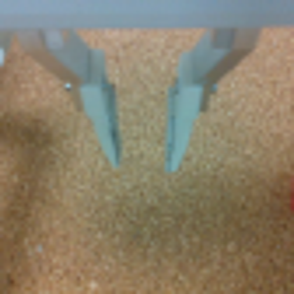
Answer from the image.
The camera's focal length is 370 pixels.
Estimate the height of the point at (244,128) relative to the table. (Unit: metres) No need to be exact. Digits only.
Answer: 0.00
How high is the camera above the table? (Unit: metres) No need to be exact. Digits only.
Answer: 0.27
